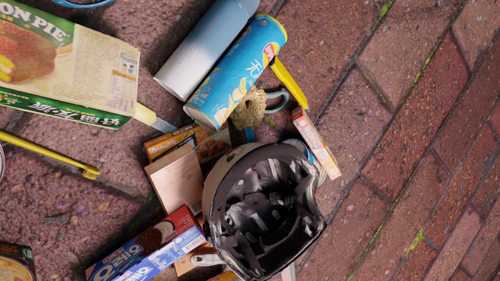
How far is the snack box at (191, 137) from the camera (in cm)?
64.7
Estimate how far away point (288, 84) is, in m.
0.709
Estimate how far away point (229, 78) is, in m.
0.570
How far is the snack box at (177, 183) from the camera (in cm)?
64.0
